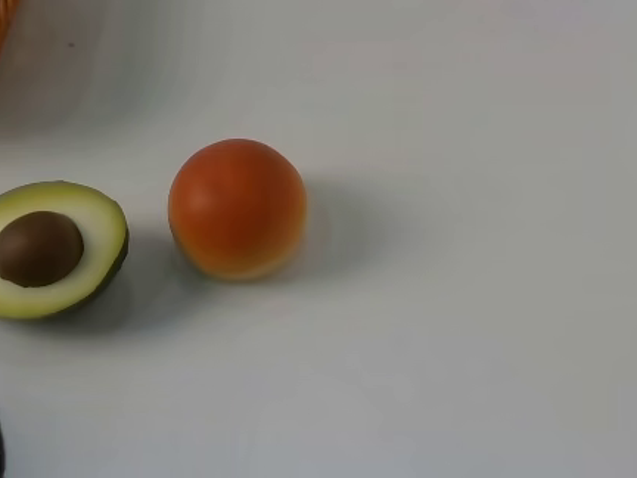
A sideways reach starts at the orange-red round fruit at (x=238, y=194) and ends at the halved avocado. Which image direction is that, right or left?
left

Suppose the robot wants the halved avocado dead centre in its view. Should it rotate the camera right or left?
left

